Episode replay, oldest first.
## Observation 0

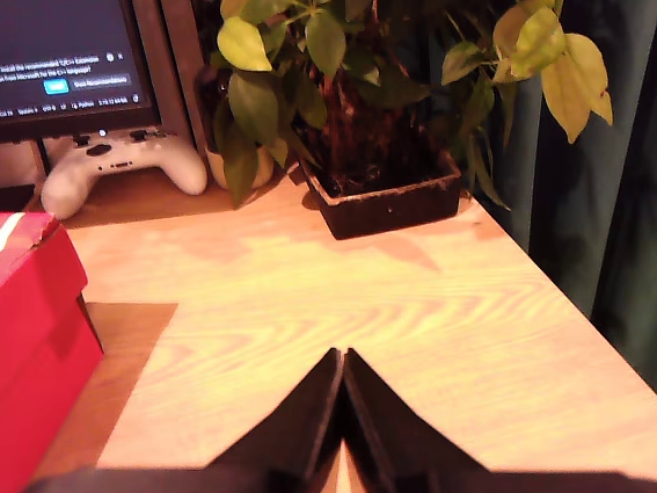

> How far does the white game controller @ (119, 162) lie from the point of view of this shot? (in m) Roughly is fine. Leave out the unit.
0.53
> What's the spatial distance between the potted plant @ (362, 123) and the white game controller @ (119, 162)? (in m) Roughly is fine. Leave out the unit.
0.25
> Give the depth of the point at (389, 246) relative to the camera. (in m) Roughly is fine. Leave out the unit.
0.44
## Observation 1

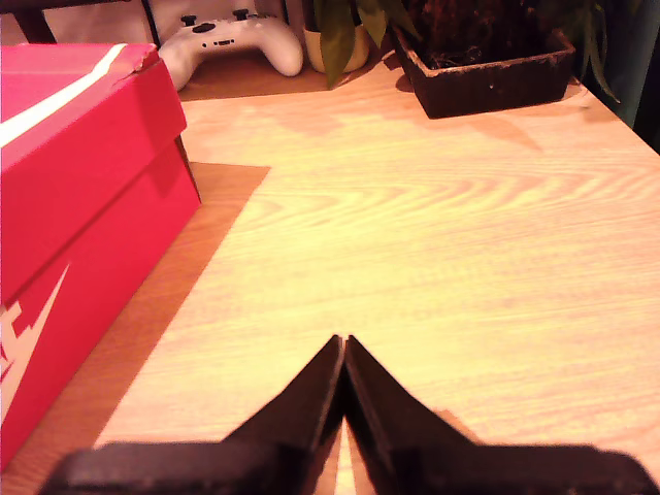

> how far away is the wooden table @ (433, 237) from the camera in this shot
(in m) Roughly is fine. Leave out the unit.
0.29
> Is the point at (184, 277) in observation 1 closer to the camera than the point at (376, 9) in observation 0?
Yes
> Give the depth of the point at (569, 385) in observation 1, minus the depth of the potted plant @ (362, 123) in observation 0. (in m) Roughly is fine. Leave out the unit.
-0.27
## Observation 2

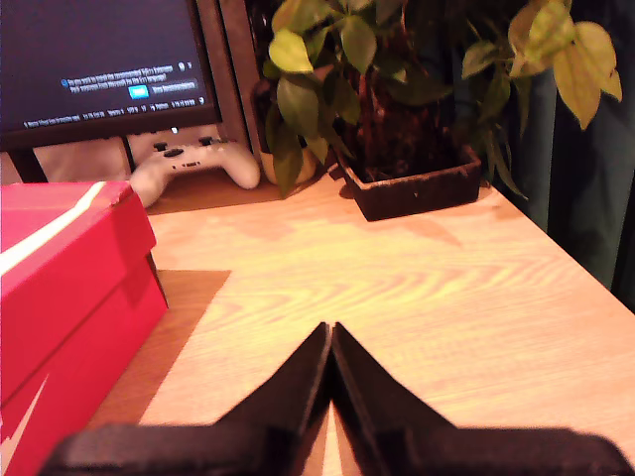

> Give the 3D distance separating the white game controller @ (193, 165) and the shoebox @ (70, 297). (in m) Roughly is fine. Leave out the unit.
0.32
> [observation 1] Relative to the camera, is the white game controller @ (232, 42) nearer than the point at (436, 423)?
No
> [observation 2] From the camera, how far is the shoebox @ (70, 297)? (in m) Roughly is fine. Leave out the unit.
0.26
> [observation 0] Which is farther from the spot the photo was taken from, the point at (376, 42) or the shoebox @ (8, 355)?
point at (376, 42)
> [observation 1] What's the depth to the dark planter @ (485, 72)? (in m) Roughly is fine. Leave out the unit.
0.37
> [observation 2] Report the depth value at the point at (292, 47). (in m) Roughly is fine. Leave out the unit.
0.38
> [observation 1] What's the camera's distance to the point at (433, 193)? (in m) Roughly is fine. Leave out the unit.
0.32
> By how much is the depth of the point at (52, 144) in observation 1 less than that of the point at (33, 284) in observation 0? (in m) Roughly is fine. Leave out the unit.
0.08
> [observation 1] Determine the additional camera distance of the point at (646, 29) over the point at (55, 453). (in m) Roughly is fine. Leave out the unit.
0.25
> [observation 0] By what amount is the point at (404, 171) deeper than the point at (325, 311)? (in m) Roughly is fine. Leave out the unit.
0.13
